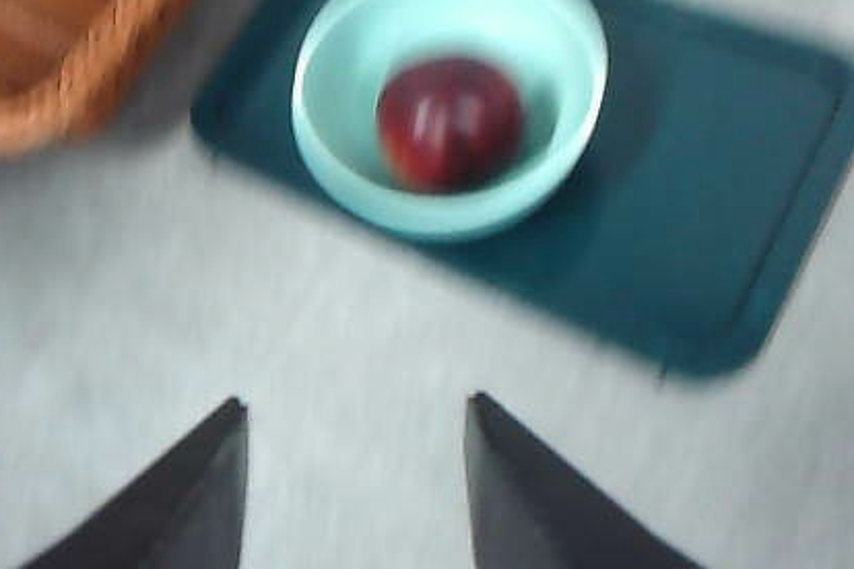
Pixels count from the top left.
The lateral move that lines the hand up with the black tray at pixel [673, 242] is 0.127 m to the right.
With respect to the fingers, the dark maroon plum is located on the right.
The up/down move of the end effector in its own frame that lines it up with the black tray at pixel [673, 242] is 0.077 m down.
